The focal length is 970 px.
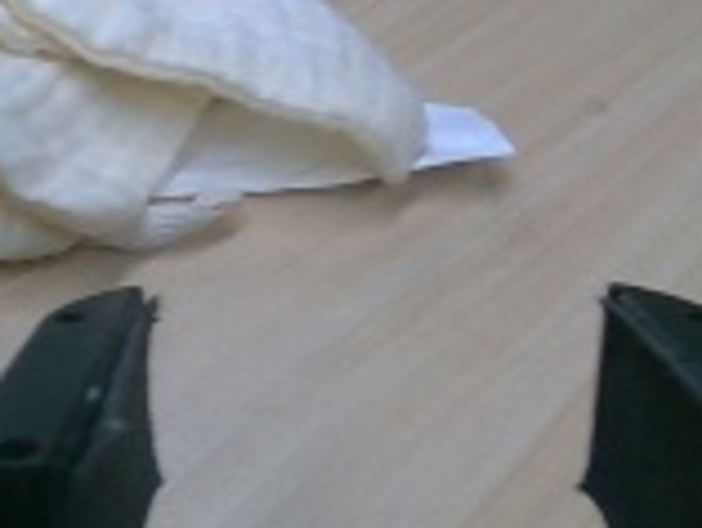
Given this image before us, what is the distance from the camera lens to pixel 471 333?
196 mm

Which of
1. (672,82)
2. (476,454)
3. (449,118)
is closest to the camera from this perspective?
(476,454)

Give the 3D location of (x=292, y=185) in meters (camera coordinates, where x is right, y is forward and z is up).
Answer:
(-0.013, 0.207, 0.017)

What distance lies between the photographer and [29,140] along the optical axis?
0.565 ft

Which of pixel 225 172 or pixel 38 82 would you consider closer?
pixel 38 82

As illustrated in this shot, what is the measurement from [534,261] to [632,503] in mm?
122

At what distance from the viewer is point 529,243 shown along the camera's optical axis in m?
0.216

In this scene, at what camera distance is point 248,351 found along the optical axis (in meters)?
0.180

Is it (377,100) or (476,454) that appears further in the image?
(377,100)

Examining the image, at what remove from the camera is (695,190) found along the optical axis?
0.241 m

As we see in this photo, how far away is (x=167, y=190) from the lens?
199 mm

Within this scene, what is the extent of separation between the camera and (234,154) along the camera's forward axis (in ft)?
0.685

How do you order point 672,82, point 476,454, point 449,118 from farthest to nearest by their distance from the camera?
1. point 672,82
2. point 449,118
3. point 476,454

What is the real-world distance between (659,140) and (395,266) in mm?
89

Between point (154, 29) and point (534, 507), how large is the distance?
116 mm

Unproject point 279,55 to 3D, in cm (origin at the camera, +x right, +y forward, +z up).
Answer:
(-1.5, 19.7, 4.2)

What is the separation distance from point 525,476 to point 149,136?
0.324 feet

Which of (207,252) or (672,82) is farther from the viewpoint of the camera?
(672,82)

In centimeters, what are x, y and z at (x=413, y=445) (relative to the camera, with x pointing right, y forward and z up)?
(1.1, 17.6, -3.3)

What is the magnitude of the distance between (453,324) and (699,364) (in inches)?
4.38

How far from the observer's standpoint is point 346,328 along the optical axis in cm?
18.9

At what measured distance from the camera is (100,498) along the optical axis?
76 millimetres
